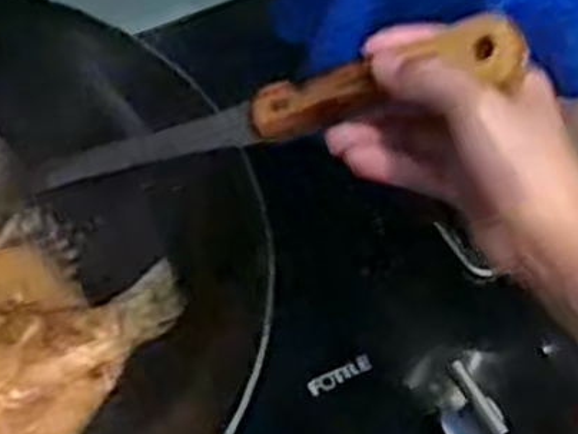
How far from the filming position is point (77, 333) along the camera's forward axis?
557mm

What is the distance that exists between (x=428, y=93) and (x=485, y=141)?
3.1 centimetres

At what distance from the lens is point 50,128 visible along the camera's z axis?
60.5 centimetres

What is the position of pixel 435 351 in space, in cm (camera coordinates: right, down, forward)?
(8.3, 7.6, 64.5)

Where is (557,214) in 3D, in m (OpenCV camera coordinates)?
(0.103, -0.001, 0.437)

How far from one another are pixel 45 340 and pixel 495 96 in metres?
0.256

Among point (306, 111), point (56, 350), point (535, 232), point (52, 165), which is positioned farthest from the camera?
point (52, 165)

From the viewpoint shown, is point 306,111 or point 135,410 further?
point 135,410

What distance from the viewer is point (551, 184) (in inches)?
17.34

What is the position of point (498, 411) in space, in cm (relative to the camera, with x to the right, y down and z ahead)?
(11.5, 10.6, 62.6)

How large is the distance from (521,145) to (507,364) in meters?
0.221

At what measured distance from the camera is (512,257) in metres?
0.452

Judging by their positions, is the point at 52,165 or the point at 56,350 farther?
the point at 52,165

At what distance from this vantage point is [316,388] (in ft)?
2.140

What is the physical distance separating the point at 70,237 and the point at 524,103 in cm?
26.6

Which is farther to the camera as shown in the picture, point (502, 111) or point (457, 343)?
point (457, 343)

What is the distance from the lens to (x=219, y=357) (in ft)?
1.847

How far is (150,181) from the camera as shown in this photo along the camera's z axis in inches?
23.22

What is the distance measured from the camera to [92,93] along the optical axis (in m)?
0.597

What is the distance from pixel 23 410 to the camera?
0.538m

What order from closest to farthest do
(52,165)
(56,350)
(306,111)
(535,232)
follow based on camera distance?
(535,232), (306,111), (56,350), (52,165)

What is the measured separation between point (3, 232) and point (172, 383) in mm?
127

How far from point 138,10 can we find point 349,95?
0.366m
